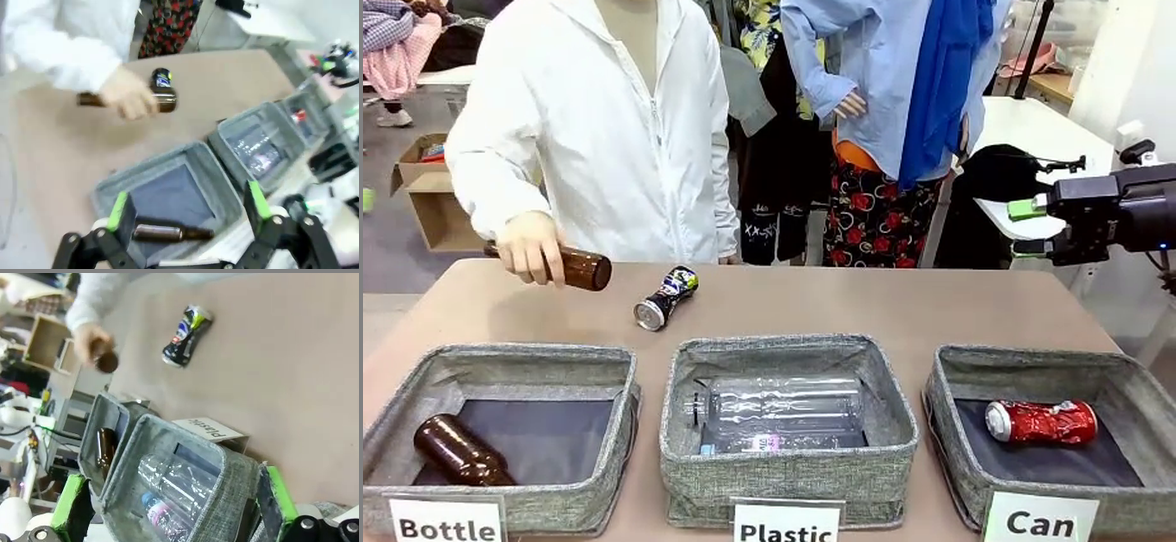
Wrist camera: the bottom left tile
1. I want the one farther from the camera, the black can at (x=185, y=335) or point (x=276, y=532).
It's the black can at (x=185, y=335).
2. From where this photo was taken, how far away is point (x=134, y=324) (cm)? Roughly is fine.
102 centimetres, roughly.
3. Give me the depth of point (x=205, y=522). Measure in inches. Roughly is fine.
Around 14 inches.
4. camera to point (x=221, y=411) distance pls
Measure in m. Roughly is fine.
0.54 metres from the camera.
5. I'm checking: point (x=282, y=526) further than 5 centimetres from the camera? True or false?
True.
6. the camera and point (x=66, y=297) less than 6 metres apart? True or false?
True.
